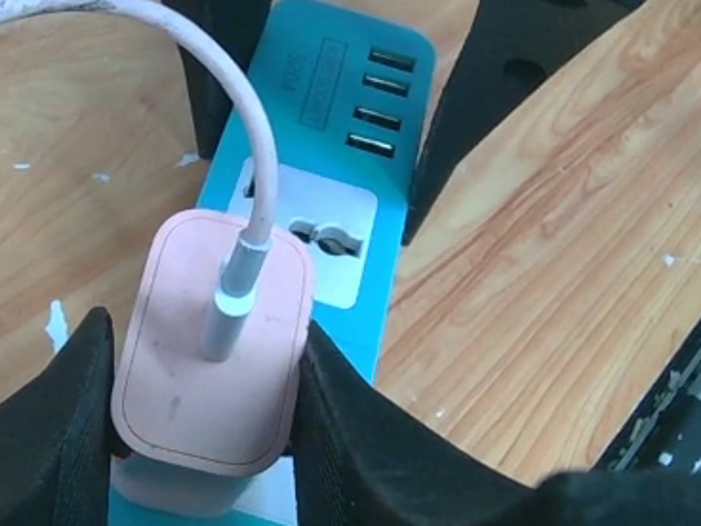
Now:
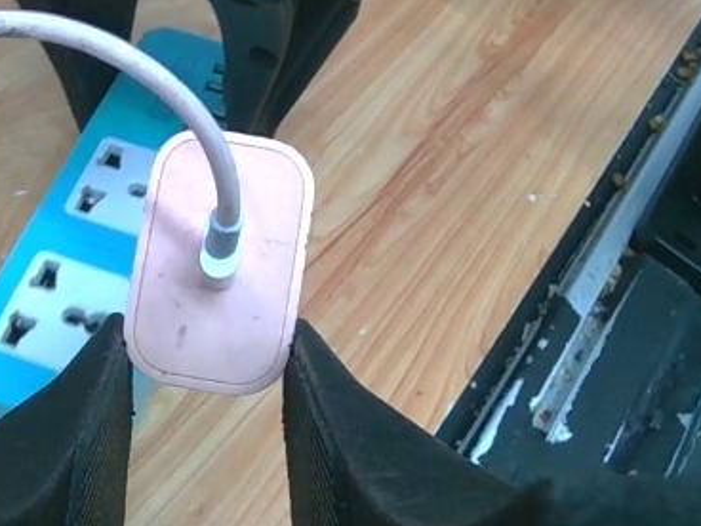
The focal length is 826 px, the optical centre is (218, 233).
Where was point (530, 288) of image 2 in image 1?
[656, 381]
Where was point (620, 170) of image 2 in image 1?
out of view
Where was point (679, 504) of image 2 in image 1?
on the gripper
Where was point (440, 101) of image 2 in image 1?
[568, 119]
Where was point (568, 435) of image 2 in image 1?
out of view
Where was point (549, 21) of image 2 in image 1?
out of view
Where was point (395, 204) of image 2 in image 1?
[499, 246]
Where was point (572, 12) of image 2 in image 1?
out of view
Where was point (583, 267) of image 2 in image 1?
out of view
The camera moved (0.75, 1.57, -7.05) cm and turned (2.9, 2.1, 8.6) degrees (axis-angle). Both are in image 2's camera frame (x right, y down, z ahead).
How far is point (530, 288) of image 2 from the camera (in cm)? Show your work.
Same point in image 1: (656, 381)
Lens distortion: small
Without the rotation = (656, 381) rotated by (-2.9, -2.1, -8.6) degrees = (641, 357)
Shift in x = 641 - 530 = 111 px
Pixels from centre = 641 - 218 = 423 px
Depth = (focal length * move right - pixels from centre * move ahead) / shift = (826 * 0.75 - 423 * (-7.05)) / 111 = (619.5 - (-2982.15)) / 111 = 3601.65 / 111 = 32.4 cm
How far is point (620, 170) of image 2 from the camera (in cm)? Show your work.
Same point in image 1: out of view, so can't triangulate
Depth: about 37.3 cm
